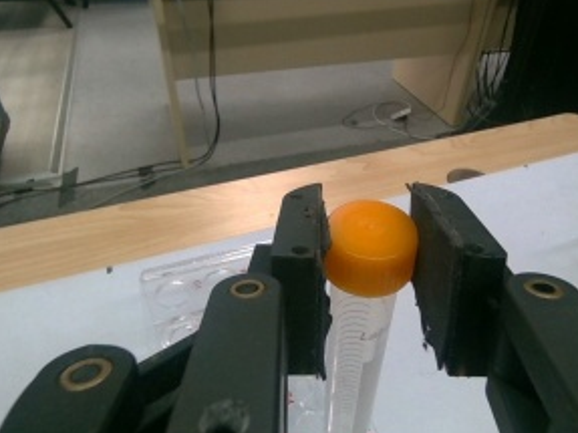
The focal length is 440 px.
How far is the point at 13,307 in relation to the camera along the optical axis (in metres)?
0.304

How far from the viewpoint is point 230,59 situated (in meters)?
1.417

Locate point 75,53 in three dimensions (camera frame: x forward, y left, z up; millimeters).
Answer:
(2535, 1192, 916)

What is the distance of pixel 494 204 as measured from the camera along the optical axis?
0.384 m

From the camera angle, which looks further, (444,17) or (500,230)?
(444,17)

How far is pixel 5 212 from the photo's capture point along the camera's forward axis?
1.438m

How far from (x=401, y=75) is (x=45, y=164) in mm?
1630

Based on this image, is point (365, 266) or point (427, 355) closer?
point (365, 266)

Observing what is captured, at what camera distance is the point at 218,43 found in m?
1.376

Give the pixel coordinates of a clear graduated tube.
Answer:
(359, 327)

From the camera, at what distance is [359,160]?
47.8 cm

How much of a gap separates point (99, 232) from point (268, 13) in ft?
3.845

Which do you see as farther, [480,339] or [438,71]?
[438,71]

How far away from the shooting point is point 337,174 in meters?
0.455

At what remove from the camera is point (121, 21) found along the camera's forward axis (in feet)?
9.804

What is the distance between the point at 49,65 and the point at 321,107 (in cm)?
148.1

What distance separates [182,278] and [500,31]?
1.696 m

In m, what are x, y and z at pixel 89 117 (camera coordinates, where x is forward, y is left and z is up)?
(1.947, 0.854, 0.426)
